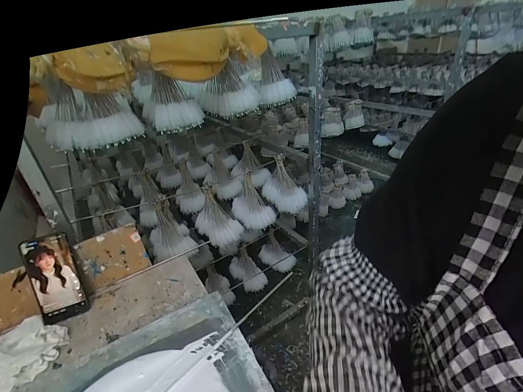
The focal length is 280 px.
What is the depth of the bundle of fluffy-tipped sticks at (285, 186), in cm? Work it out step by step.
Edge pixels: (275, 156), (305, 205)
True span across the line of sight ≈ 22.0 cm
Span in the image = √((305 - 275)² + (205 - 156)²) = 57 px
Distance = focal length · true span / span in the image = 280 · 22.0 / 57 = 108.1 cm
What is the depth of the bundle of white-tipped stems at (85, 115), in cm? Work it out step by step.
Edge pixels: (42, 111), (144, 133)
True span across the line of sight ≈ 21.6 cm
Span in the image = √((144 - 42)² + (133 - 111)²) = 104 px
Distance = focal length · true span / span in the image = 280 · 21.6 / 104 = 58.2 cm
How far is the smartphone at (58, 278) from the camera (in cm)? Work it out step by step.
Edge pixels: (36, 238), (66, 319)
True span across the line of sight ≈ 16.2 cm
Span in the image = √((66 - 36)² + (319 - 238)²) = 86 px
Distance = focal length · true span / span in the image = 280 · 16.2 / 86 = 52.7 cm
